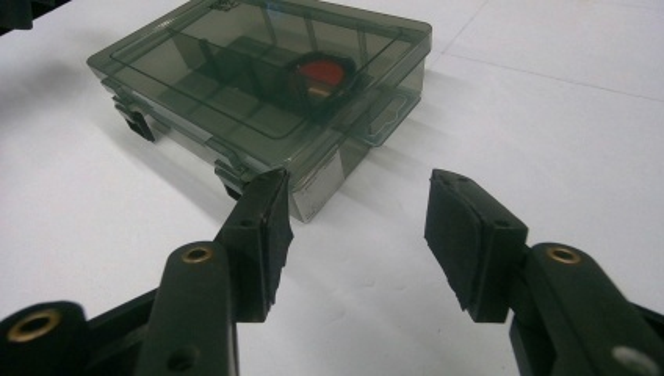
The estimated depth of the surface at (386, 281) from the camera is 6.3 inches.
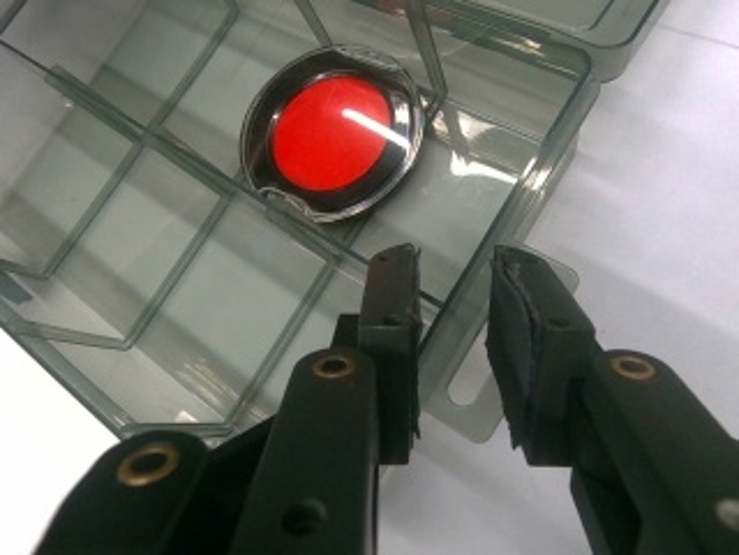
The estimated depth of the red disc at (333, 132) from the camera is 6.3 inches.
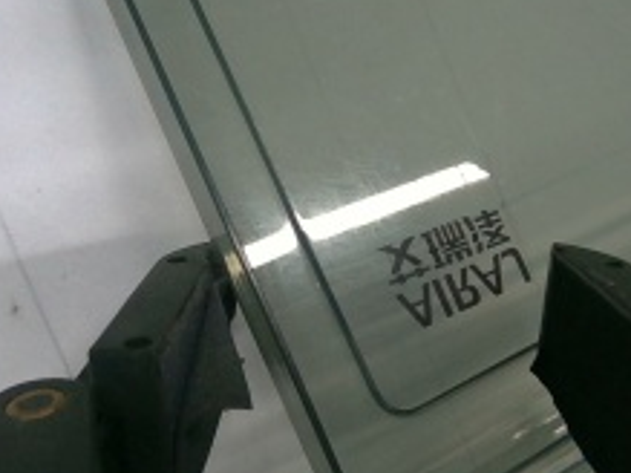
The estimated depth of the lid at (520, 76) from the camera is 5.5 inches.
